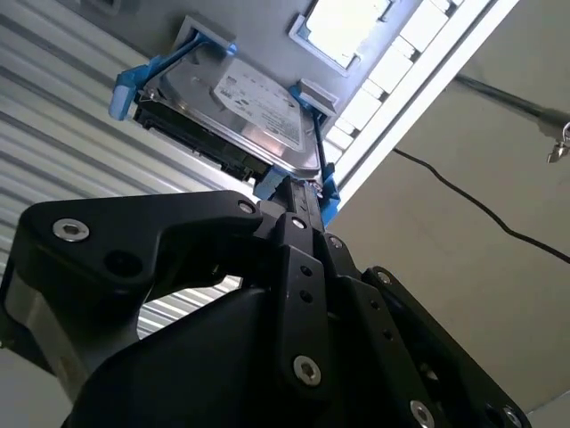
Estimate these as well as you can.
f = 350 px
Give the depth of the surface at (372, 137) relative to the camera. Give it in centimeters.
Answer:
approximately 32.9 cm
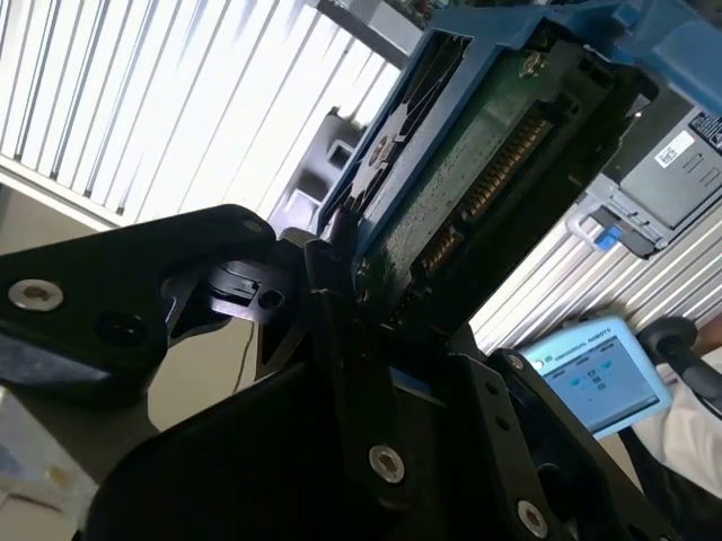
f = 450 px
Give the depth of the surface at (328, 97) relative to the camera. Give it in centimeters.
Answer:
approximately 47.3 cm
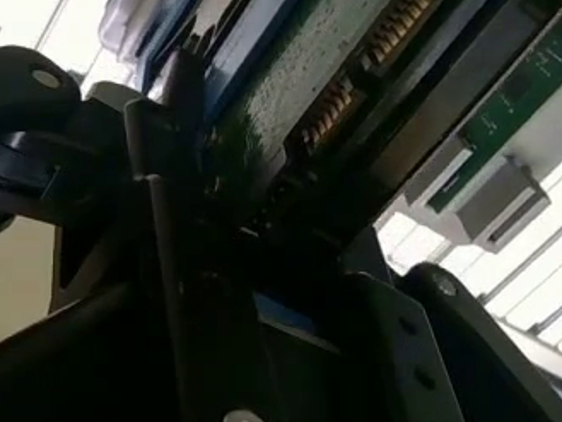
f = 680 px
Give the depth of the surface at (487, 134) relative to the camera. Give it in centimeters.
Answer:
approximately 28.7 cm
